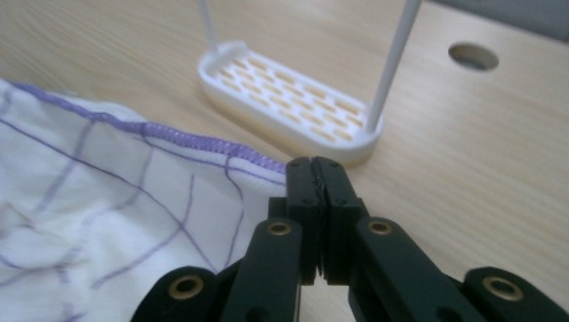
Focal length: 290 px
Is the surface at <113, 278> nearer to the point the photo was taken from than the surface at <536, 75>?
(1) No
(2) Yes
(2)
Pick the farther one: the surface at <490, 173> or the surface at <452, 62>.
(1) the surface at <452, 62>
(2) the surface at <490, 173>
(1)
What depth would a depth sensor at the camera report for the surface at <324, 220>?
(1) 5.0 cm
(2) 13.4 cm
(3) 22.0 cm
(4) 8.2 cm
(4)
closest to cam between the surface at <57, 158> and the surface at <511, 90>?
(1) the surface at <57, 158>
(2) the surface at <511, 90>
(1)
